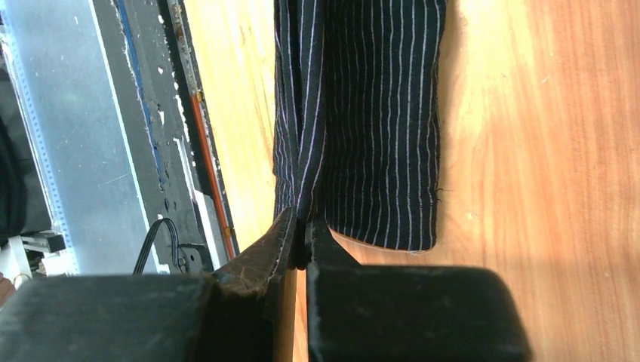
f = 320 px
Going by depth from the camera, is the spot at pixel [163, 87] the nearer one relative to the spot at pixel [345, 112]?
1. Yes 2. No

2

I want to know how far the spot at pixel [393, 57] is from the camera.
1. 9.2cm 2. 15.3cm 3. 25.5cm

2

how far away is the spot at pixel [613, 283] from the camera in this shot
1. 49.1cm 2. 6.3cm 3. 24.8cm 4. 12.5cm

4

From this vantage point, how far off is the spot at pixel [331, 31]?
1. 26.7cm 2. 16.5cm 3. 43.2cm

2

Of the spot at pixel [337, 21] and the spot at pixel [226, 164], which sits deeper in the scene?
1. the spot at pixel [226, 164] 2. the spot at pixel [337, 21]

1

